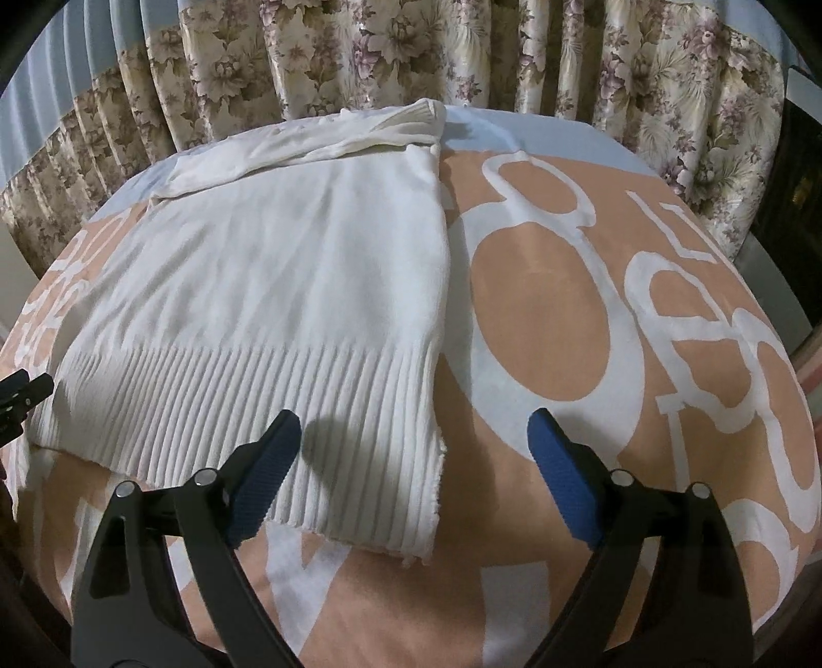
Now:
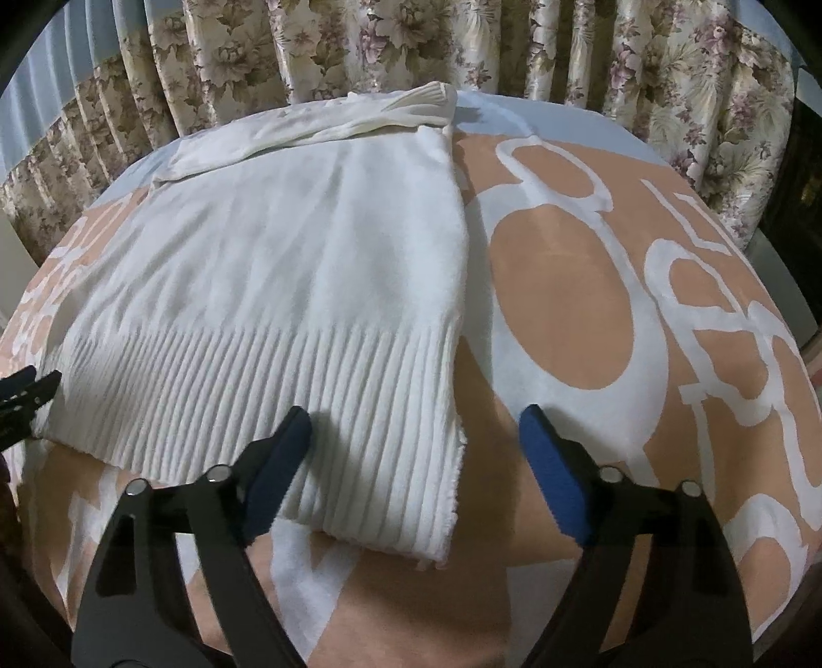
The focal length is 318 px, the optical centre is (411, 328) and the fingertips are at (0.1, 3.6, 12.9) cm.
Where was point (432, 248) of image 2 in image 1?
[416, 271]
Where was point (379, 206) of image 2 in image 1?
[367, 229]
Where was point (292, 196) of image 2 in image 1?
[286, 217]
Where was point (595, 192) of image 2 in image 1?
[578, 207]
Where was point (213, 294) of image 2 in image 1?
[212, 313]
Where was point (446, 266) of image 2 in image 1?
[428, 289]
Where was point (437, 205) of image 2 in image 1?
[422, 227]
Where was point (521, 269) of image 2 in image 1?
[500, 288]
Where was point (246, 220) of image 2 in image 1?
[243, 240]
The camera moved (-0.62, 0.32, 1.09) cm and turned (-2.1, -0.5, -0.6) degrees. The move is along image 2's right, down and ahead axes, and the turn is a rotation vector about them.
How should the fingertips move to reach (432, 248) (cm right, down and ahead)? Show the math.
Same point in image 1: (416, 271)
Lens distortion: small
With the camera's turn undone = (416, 271) rotated by (2.1, 0.5, 0.6) degrees = (419, 259)
Disparity in x = 419 - 432 = -13 px
Pixels from centre = 419 - 411 = 8 px
Depth = (focal length * move right - pixels from centre * move ahead) / disparity = (318 * (-0.62) - 8 * 1.09) / (-13) = (-197.16 - 8.72) / (-13) = -205.88 / (-13) = 15.8 cm
Right of the camera = (x - centre x) * depth / focal length = (432 - 411) * 15.8 / 318 = 1.0 cm
Down from the camera = (y - centre y) * depth / focal length = (248 - 328) * 15.8 / 318 = -4.0 cm
From the fingertips = (right, down, depth) - fingertips = (1.0, -4.0, 15.8) - (0.1, 3.6, 12.9) = (0.9, -7.6, 2.9) cm
Would the fingertips close on that exact spot? no
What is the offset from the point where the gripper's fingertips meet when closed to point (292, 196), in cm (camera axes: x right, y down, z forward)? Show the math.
Same point in image 1: (286, 217)
Lens distortion: too large to triangulate
Estimated depth ≈ 21.1 cm
Right of the camera ≈ -8.9 cm
Down from the camera ≈ -9.9 cm
From the fingertips = (right, down, depth) - fingertips = (-8.9, -9.9, 21.1) - (0.1, 3.6, 12.9) = (-9.0, -13.5, 8.2) cm
Would the fingertips close on that exact spot? no
